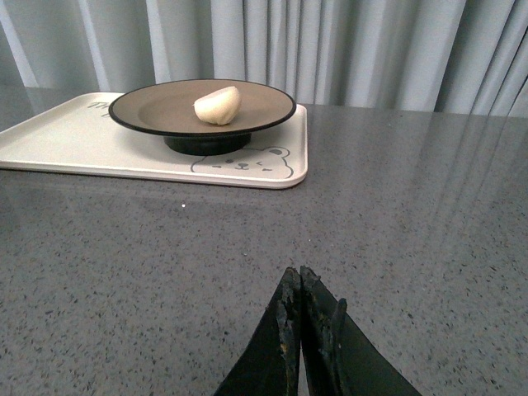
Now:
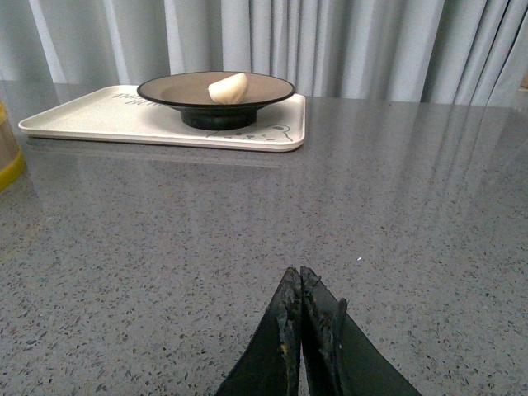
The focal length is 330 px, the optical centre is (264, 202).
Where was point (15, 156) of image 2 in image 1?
out of view
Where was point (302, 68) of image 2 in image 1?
[302, 73]
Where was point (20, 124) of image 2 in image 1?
out of view
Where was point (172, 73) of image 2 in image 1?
[157, 77]
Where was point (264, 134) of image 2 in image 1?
[259, 162]
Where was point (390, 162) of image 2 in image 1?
[410, 203]
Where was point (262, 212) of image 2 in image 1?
[256, 292]
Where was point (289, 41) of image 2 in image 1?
[288, 42]
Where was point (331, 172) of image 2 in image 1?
[340, 220]
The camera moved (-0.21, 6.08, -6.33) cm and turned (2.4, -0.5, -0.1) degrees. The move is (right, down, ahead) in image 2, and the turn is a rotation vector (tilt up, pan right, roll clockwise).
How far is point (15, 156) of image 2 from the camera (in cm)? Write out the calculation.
In image 1: out of view, so can't triangulate
Estimated depth ≈ 33.0 cm
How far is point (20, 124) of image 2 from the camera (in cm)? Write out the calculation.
In image 1: out of view, so can't triangulate
Estimated depth ≈ 42.2 cm
